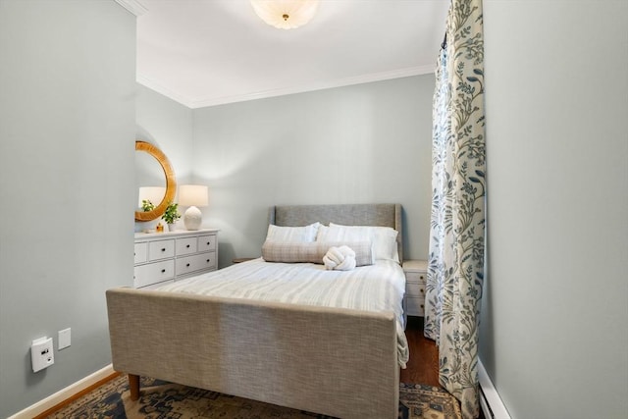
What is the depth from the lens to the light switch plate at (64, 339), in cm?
166.2
